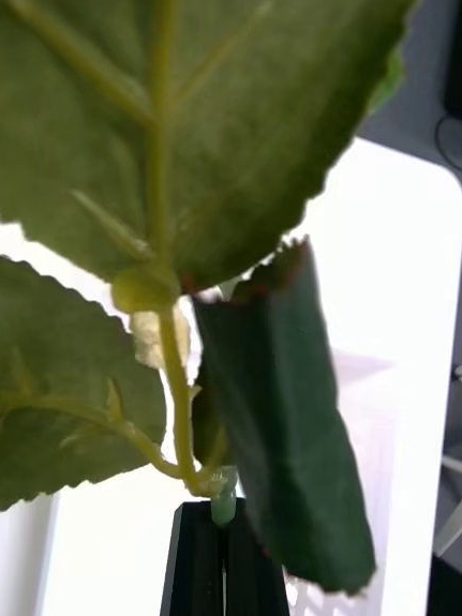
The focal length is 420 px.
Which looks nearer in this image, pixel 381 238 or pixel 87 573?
pixel 87 573

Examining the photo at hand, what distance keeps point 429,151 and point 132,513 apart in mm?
1553

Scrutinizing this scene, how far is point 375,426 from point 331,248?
0.191 meters

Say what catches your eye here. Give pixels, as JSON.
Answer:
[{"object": "thin green stem", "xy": [178, 388]}]

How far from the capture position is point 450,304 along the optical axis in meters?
0.524

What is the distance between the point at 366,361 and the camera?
34.8 centimetres

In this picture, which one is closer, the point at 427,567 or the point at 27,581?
the point at 27,581

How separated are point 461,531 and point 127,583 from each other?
1.409 m

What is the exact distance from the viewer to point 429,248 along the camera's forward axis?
0.511 m

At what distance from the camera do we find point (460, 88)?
1.474 metres

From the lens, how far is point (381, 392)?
1.221ft

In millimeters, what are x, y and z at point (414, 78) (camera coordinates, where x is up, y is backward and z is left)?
(806, -1479, -643)

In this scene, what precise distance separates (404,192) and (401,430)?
28.5 centimetres

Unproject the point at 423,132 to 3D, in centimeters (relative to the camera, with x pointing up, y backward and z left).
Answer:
(61.8, -148.6, -67.7)

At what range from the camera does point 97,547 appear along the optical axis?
1.181ft

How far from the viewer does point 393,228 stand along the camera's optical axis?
19.40 inches

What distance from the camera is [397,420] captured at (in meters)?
0.357

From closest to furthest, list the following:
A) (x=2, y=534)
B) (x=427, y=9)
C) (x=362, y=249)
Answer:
(x=2, y=534) < (x=362, y=249) < (x=427, y=9)
